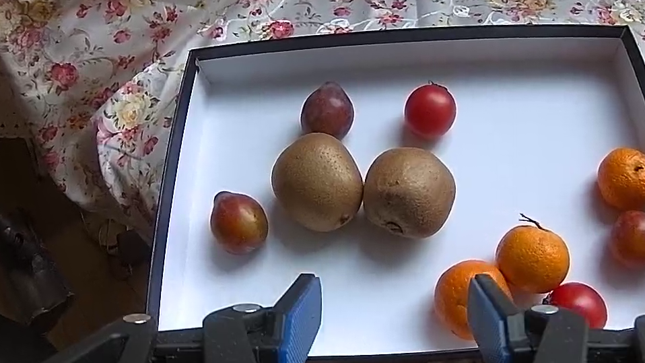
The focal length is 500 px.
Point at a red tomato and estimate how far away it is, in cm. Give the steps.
Position in the image: (429, 107)
Edges: (411, 130), (449, 92)
Apparent span = √((449 − 411)² + (130 − 92)²) = 54 px
True span ≈ 3.5 cm
Distance from the camera = focal length × true span / apparent span = 500 × 3.5 / 54 = 32.4 cm
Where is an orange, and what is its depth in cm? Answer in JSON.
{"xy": [627, 177], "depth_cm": 28.9}
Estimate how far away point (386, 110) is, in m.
0.351
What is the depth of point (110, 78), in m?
0.369
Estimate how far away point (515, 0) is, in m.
0.416
